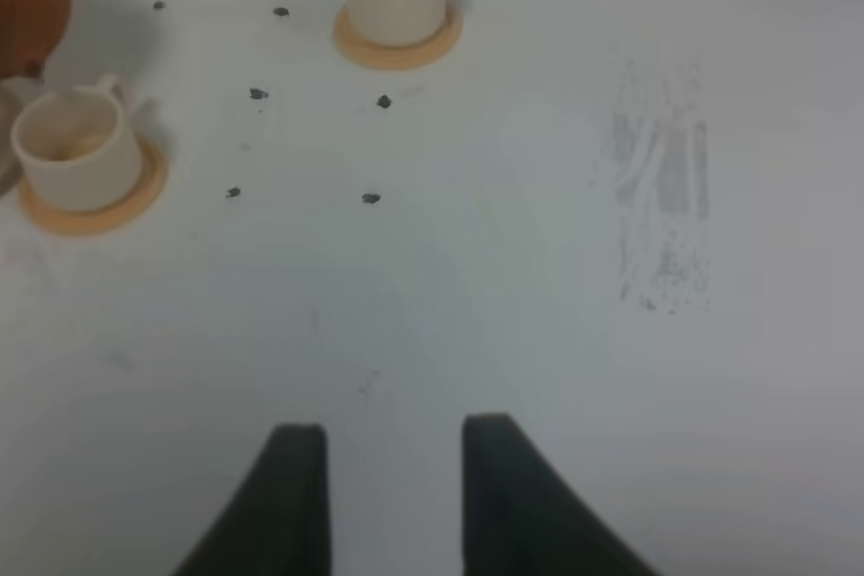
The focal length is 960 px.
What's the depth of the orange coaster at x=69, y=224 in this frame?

Roughly 41.5 cm from the viewpoint.

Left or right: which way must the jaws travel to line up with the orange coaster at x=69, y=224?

I'm going with left.

